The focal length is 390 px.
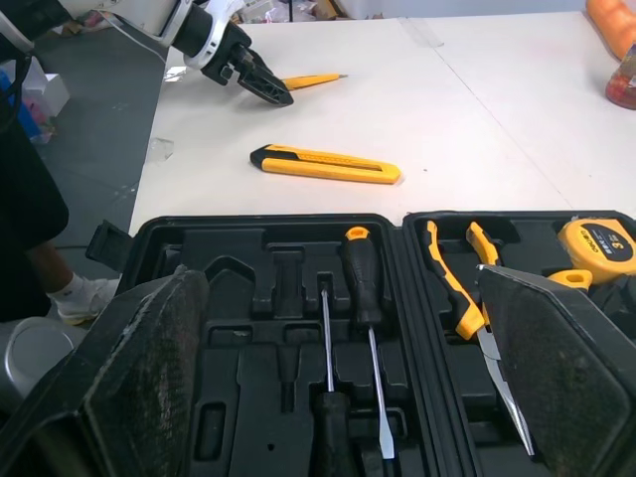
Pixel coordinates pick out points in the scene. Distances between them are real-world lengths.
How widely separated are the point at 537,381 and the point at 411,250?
0.683ft

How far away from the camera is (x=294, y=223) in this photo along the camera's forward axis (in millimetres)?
301

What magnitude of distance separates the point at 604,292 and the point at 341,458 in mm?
214

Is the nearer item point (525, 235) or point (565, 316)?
point (565, 316)

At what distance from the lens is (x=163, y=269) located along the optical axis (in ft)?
0.952

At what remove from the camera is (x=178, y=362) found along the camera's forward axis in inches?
3.01

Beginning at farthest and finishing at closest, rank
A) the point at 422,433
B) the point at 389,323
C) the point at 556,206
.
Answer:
the point at 556,206
the point at 389,323
the point at 422,433

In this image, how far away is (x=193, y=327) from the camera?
88mm

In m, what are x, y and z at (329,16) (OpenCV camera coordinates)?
(0.024, -0.455, 0.787)

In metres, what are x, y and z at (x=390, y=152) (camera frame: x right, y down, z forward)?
(0.074, -0.091, 0.401)

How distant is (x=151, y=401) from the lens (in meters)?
0.064

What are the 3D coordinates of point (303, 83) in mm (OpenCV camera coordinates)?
(-17, -195, 484)

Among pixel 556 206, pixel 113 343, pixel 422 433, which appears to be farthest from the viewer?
pixel 556 206

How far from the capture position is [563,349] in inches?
2.65

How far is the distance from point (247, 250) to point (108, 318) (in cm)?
22.4

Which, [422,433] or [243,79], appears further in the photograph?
[243,79]

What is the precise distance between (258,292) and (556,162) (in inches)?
13.16

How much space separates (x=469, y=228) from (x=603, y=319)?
9.63 inches

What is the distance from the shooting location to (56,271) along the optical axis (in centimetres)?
89.9

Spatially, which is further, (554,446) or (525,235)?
(525,235)

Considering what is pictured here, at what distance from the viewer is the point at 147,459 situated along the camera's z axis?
0.204 ft

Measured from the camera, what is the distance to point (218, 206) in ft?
1.135

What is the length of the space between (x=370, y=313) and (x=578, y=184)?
270 mm
